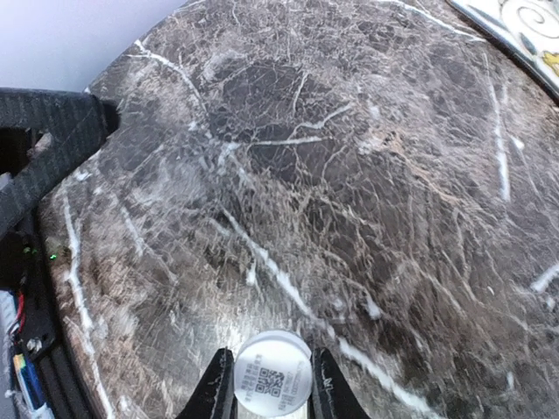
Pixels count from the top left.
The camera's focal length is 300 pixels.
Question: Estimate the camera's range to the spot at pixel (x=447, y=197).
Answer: 15.0 cm

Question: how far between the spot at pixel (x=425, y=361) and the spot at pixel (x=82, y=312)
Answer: 24.8 cm

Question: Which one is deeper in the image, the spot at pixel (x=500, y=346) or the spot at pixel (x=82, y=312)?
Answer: the spot at pixel (x=82, y=312)

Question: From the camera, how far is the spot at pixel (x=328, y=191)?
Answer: 17.2 cm

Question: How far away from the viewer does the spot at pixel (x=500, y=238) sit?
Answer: 13.3 cm

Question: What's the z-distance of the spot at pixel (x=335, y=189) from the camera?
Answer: 17.1 cm

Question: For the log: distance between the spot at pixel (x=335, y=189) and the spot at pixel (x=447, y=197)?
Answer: 6.6 cm

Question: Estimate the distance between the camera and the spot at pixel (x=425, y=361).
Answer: 12.9 cm

